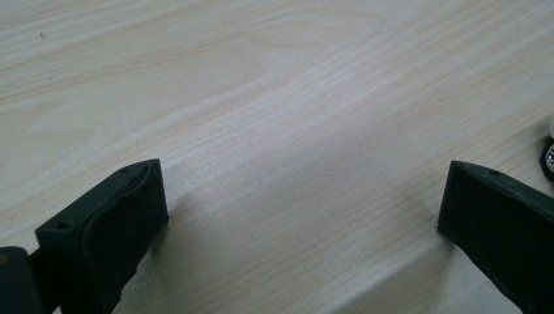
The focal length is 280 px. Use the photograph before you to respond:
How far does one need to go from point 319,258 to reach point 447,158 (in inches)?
2.51

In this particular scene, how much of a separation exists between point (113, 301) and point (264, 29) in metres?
0.12

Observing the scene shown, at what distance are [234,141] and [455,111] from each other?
9.3cm

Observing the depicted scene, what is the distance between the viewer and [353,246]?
0.10 metres

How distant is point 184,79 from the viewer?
12.6 centimetres

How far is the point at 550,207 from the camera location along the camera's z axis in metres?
0.06

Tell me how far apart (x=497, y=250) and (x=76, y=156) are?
0.14 m

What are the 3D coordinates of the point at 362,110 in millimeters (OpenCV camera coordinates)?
(36, -20, 119)

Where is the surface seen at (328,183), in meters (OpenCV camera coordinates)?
(0.019, 0.010, 0.107)

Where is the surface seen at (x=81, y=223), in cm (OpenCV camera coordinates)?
(-3.9, 1.3, 5.7)

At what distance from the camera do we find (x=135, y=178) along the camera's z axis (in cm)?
7.4

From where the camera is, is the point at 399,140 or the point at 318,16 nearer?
the point at 399,140

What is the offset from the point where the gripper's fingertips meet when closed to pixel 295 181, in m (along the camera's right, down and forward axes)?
(-0.002, 0.002, -0.007)

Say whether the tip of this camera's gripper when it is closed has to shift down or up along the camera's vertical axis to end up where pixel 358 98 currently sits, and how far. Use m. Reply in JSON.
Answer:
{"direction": "up", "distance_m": 0.033}

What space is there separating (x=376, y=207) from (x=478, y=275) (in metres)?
0.04

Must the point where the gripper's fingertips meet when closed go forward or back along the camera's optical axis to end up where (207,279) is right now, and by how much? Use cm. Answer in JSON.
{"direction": "back", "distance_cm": 2.0}

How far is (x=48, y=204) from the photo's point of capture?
10.3 centimetres

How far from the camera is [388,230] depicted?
0.326 ft

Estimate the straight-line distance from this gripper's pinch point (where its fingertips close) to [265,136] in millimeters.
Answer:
21

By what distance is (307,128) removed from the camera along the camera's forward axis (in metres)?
0.12

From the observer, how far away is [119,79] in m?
0.13

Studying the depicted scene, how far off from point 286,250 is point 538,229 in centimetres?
6.6

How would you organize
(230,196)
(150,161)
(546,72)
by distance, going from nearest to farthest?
1. (150,161)
2. (230,196)
3. (546,72)

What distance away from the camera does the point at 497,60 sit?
0.13m

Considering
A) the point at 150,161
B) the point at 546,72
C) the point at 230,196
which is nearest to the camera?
the point at 150,161

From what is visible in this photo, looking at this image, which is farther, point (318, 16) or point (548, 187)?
point (318, 16)

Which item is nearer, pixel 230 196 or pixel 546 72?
pixel 230 196
